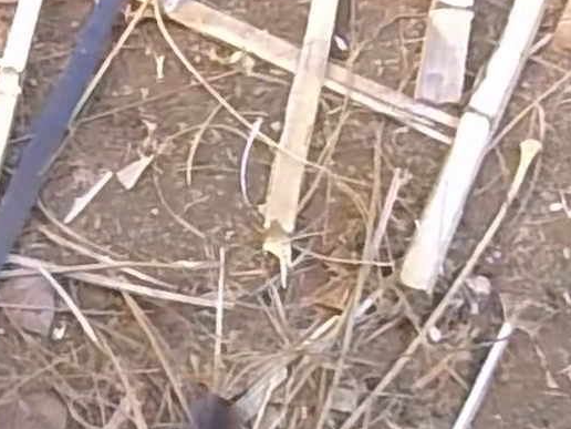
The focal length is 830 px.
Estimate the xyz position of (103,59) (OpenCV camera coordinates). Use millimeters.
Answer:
(-172, -147, 772)

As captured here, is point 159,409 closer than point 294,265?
Yes

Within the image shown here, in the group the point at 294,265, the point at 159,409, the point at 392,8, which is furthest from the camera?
the point at 392,8

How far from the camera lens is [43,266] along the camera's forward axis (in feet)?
2.153

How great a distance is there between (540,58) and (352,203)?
26.5 cm

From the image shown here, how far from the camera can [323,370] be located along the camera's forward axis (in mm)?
632

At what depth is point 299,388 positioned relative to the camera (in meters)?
0.621

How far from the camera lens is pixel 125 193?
0.706m

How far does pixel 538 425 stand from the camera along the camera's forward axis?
64.6 centimetres

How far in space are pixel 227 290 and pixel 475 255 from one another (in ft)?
0.697

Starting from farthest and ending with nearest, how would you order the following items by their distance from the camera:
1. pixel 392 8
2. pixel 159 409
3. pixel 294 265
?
pixel 392 8 > pixel 294 265 > pixel 159 409

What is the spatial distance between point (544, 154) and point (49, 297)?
45.8 cm

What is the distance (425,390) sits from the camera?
25.71 inches

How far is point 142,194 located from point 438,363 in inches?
10.97

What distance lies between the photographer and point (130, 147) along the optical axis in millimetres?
736

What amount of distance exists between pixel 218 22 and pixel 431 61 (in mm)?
210

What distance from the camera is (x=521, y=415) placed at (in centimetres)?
64.9

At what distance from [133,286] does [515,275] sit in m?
0.316

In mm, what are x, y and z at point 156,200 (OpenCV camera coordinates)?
(-111, -12, 710)

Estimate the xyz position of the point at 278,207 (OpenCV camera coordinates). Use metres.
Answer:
(-0.007, -0.006, 0.718)

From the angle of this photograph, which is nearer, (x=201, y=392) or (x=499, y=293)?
(x=201, y=392)

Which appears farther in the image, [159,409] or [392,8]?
[392,8]

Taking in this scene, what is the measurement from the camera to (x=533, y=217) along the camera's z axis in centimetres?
74.4
